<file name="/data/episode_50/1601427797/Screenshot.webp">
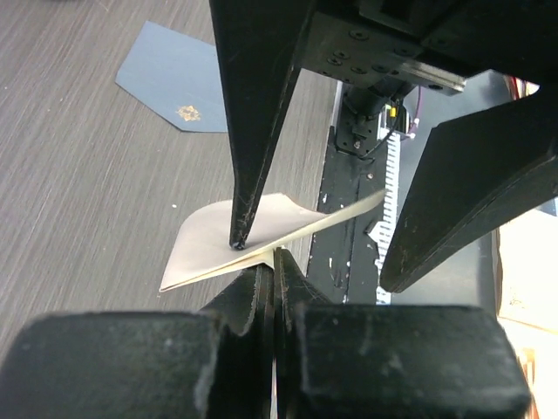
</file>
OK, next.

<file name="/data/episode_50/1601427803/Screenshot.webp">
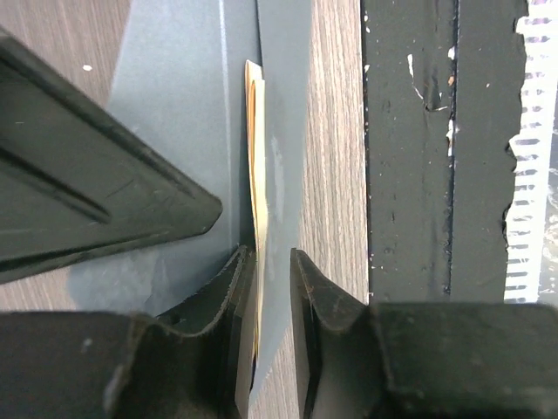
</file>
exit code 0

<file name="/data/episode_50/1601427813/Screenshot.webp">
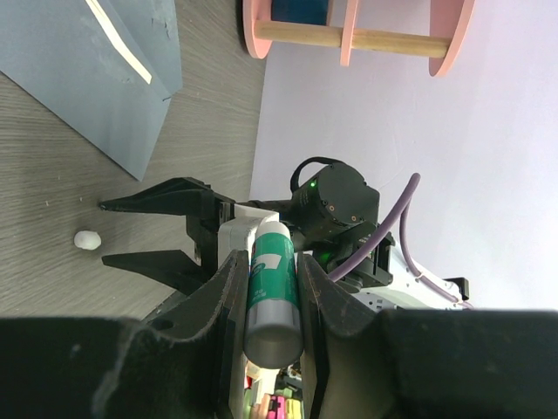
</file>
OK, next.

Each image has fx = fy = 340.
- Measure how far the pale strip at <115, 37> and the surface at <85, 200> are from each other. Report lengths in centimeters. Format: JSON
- {"value_cm": 14.3}
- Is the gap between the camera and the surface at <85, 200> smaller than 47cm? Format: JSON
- {"value": true}
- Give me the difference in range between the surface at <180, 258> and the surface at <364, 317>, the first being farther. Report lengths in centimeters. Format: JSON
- {"value_cm": 25.0}
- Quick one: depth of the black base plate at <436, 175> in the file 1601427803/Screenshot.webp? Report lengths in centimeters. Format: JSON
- {"value_cm": 24.4}
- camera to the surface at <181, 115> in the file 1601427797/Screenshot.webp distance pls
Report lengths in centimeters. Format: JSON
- {"value_cm": 48.6}
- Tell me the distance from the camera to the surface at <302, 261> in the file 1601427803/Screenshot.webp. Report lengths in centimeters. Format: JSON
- {"value_cm": 12.0}
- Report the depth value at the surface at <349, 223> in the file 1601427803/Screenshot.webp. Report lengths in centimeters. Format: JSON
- {"value_cm": 25.6}
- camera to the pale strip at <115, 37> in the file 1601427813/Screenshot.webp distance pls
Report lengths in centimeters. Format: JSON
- {"value_cm": 29.2}
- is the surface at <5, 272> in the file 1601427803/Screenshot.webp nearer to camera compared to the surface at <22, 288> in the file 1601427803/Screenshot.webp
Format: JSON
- {"value": true}
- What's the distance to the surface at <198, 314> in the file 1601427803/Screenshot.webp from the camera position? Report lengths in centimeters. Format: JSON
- {"value_cm": 7.6}
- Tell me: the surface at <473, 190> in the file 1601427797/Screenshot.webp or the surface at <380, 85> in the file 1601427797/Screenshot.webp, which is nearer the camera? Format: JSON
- {"value": "surface at <473, 190> in the file 1601427797/Screenshot.webp"}
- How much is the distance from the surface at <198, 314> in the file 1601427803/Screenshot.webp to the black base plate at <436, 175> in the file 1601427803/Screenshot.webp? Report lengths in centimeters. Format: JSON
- {"value_cm": 21.8}
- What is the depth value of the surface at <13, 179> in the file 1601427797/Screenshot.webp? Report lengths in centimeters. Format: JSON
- {"value_cm": 39.8}
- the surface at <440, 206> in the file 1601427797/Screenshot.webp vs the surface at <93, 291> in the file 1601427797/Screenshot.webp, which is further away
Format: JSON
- {"value": "surface at <93, 291> in the file 1601427797/Screenshot.webp"}
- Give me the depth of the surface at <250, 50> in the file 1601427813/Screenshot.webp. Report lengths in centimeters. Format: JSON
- {"value_cm": 61.2}
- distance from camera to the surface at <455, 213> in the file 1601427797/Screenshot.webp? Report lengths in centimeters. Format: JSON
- {"value_cm": 11.8}
